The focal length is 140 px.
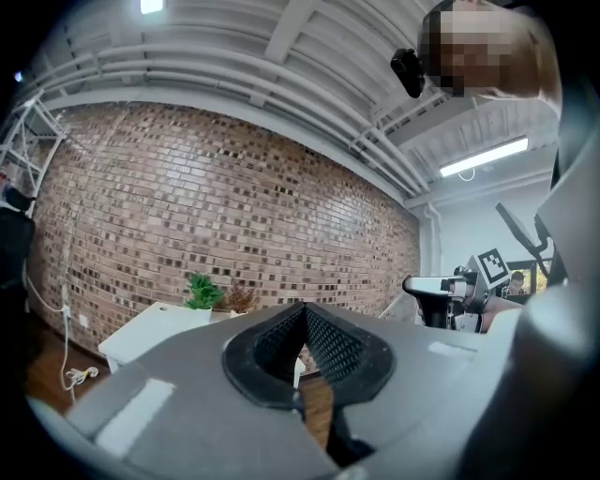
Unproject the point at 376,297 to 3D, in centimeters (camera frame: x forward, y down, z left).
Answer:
(160.3, 78.7, -95.6)

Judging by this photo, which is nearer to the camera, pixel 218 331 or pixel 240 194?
pixel 218 331

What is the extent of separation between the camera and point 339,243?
1.393 m

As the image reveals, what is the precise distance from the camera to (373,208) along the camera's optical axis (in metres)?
1.745

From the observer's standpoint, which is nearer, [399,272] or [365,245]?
[365,245]

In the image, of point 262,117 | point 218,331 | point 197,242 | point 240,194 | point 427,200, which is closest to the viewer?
point 218,331

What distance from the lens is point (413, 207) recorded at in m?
2.257

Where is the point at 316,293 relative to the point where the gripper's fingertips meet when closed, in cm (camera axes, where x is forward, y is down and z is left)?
(109.7, 46.3, -12.4)

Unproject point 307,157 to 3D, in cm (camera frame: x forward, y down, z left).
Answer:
(132.8, -79.8, -5.5)

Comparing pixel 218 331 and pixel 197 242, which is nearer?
pixel 218 331

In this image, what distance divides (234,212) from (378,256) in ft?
5.561

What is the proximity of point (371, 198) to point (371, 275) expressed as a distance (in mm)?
1008

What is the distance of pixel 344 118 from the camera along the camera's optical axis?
3.943ft

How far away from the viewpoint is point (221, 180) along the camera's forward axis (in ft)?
3.079

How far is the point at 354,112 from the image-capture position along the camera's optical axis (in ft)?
3.314

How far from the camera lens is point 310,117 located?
43.69 inches

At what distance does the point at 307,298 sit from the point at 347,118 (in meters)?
1.827

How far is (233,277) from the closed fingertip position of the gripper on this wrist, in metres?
0.971

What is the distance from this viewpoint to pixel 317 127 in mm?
1391

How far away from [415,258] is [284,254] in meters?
2.677

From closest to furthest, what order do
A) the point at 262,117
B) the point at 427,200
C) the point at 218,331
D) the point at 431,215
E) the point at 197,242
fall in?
the point at 218,331, the point at 197,242, the point at 262,117, the point at 427,200, the point at 431,215

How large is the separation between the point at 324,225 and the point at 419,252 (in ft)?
8.370

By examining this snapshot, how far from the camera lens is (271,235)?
42.54 inches

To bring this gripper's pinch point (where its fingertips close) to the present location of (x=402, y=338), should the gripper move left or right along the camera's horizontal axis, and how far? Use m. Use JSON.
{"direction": "right", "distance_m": 0.040}

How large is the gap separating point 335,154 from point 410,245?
208.1cm

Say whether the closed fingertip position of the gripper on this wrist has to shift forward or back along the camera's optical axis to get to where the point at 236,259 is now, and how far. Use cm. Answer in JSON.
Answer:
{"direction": "forward", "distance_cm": 83.1}

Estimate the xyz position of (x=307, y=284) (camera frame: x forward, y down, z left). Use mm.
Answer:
(1176, 415, -47)
